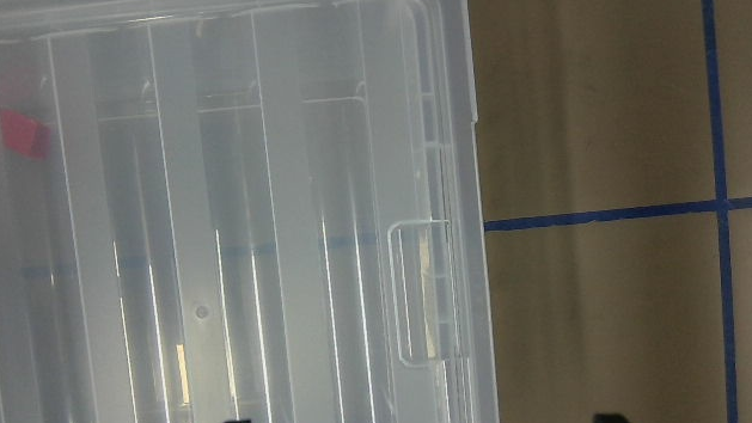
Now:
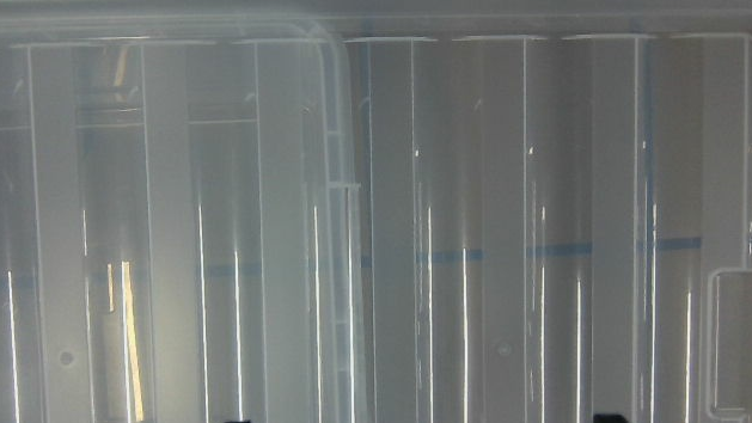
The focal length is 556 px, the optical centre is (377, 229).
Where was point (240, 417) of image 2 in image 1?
[368, 377]
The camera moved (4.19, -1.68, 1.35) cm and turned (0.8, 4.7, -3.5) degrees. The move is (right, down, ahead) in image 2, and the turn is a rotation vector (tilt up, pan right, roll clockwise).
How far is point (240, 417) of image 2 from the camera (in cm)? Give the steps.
In image 1: (368, 377)
Lens distortion: small
With the camera's turn undone = (368, 377) rotated by (-0.8, -4.7, 3.5) degrees = (313, 384)
Parallax in x = 313 − 240 = 73 px
Pixels from centre = 313 − 377 = -64 px
Depth = (focal length × move right − pixels from centre × move ahead) ÷ parallax = (556 × 4.19 − (-64) × 1.35) ÷ 73 = (2329.64 − (-86.4)) ÷ 73 = 2416.04 ÷ 73 = 33.1 cm
